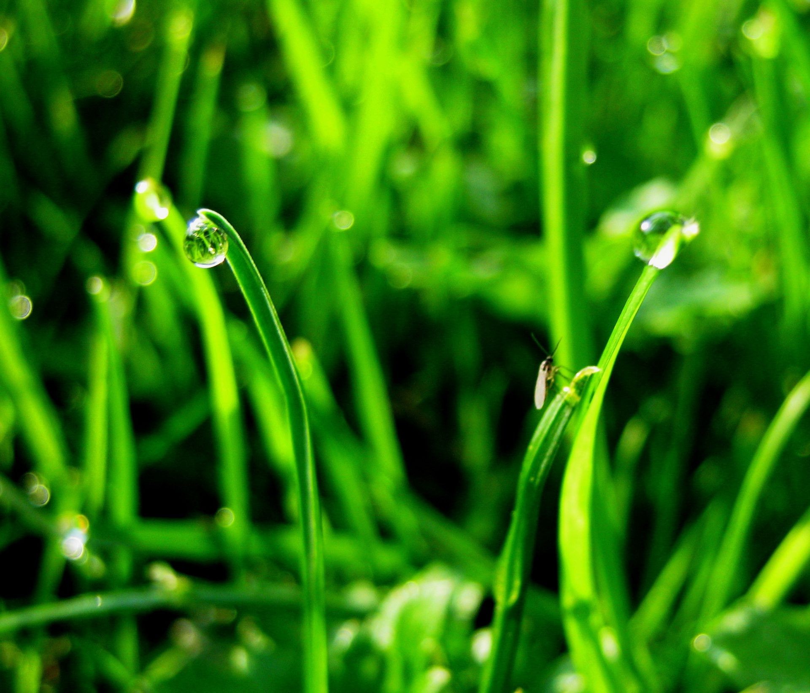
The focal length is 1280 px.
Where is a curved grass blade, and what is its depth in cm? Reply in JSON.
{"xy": [214, 376], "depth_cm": 8.4}
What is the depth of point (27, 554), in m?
0.098
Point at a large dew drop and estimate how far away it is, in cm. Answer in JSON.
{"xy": [662, 237], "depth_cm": 6.8}
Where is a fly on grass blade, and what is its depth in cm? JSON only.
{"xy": [544, 376], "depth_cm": 6.8}
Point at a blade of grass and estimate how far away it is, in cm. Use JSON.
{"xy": [119, 471], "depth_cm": 8.8}
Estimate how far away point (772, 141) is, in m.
0.097
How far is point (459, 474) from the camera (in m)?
0.106
